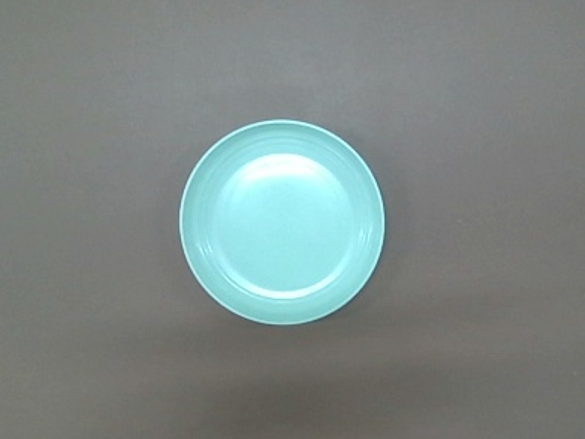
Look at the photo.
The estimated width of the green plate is 19.6 cm.
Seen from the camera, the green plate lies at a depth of 57.9 cm.
